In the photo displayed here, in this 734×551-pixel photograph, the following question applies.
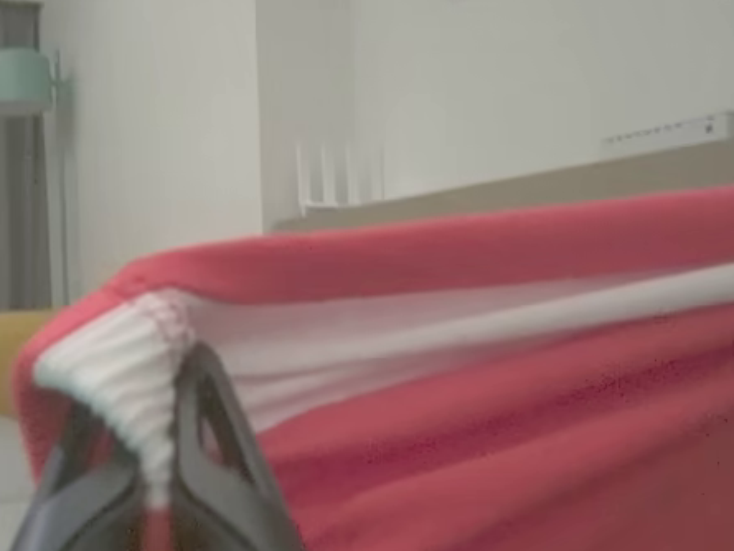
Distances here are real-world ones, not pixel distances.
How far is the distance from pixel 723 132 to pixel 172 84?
158.6 cm

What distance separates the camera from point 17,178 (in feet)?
11.167

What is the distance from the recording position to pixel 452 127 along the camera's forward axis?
184.2 cm

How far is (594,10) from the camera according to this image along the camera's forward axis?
1.563 m

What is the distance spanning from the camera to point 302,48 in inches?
79.06

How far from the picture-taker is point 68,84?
3183 mm

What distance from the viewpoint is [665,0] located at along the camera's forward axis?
4.793 feet

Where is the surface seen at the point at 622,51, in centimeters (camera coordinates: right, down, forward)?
(41.6, -37.6, 152.2)

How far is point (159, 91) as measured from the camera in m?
2.401

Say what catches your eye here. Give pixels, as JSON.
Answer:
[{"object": "garment", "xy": [545, 466]}]

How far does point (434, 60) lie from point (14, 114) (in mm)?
1968

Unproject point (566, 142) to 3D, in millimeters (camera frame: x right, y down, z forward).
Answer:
(347, -239, 1611)

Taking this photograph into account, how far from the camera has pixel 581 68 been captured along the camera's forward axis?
159.1 centimetres
